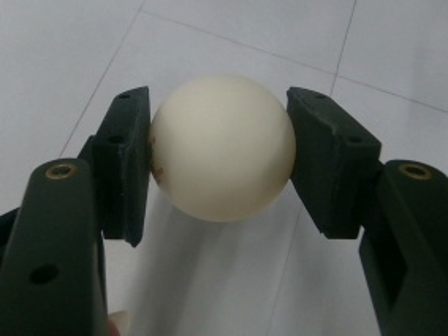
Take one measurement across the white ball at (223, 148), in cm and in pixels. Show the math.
Physical size ≈ 3.4 cm
Opposite edges: (152, 148), (295, 148)
Apparent size = 295 - 152 = 143 px
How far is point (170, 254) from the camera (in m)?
0.119
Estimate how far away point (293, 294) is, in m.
0.116
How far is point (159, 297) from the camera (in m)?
0.114
